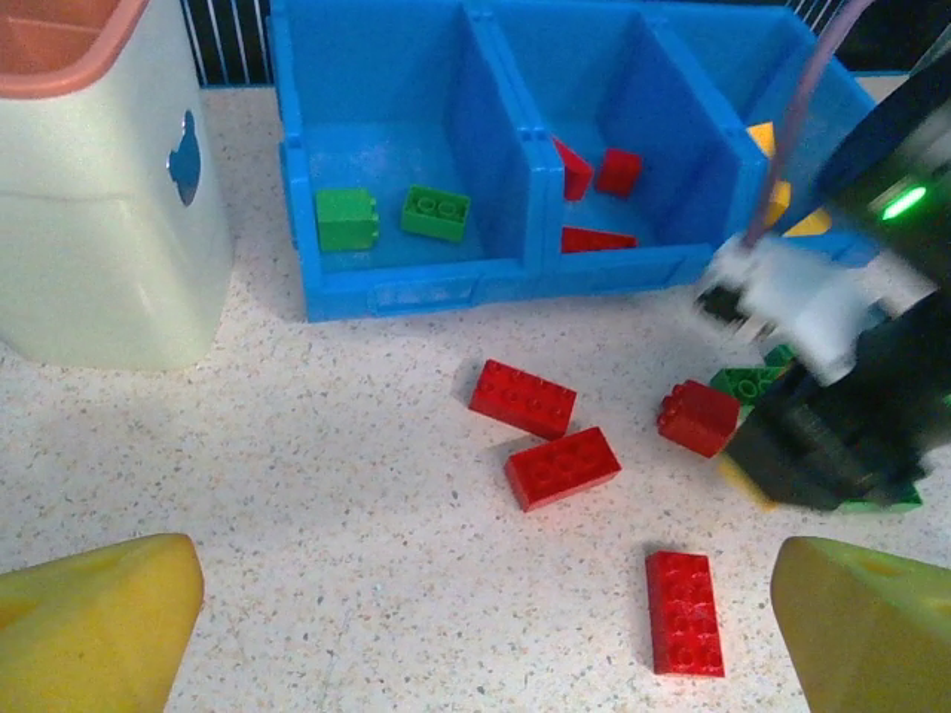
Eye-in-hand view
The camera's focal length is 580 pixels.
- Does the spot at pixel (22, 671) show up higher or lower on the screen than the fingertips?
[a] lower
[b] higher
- [a] lower
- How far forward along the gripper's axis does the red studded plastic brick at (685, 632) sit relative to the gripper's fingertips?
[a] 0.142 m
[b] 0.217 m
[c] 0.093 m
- [a] 0.142 m
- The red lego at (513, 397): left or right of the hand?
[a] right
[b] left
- [a] right
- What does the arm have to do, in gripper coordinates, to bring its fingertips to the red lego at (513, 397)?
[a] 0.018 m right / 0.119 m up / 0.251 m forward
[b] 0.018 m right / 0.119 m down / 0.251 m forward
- [b] 0.018 m right / 0.119 m down / 0.251 m forward
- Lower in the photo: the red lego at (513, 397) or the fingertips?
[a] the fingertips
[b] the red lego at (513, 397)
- [a] the fingertips
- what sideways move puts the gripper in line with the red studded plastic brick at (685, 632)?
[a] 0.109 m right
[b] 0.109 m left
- [a] 0.109 m right
